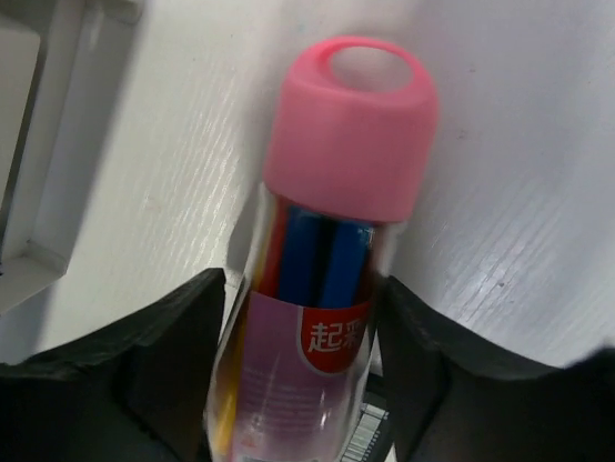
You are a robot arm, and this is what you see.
> Can you tell if the spot at <70, 193> is more than 0.4 m away from the camera? (yes/no)
no
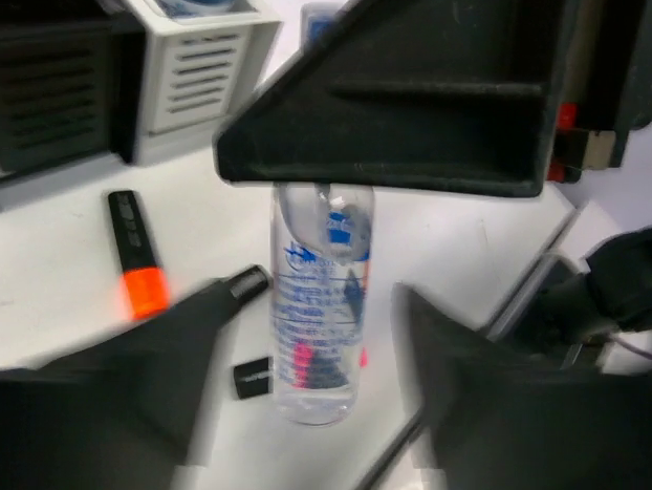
> Can you tell if the spot at <392, 422> is more than 0.8 m away from the camera? (yes/no)
no
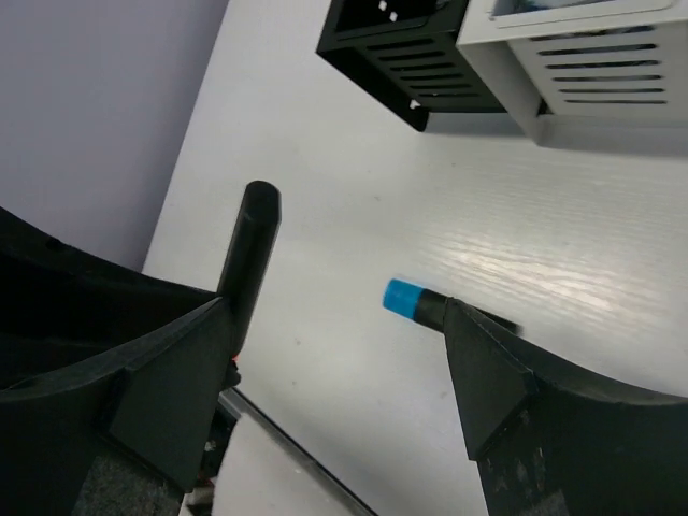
> Can you tell if the spot at <295, 296> is more than 0.6 m away from the camera? (yes/no)
no
